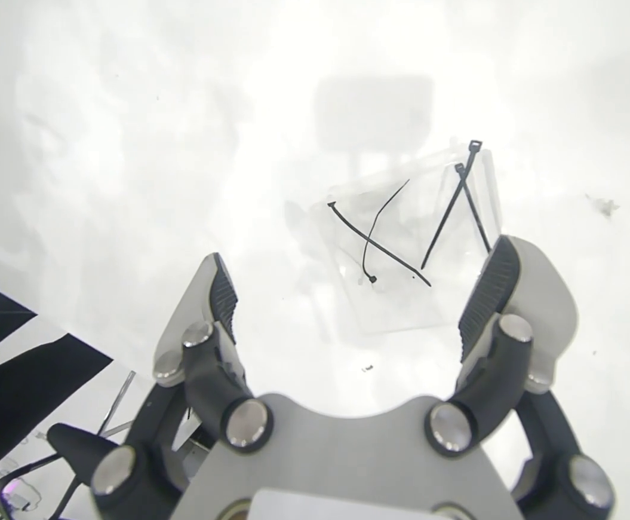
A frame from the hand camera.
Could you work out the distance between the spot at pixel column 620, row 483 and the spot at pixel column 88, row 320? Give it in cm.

54.5 cm

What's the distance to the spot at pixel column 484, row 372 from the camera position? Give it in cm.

6.3 cm

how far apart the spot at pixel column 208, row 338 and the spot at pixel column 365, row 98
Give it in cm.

14.5 cm

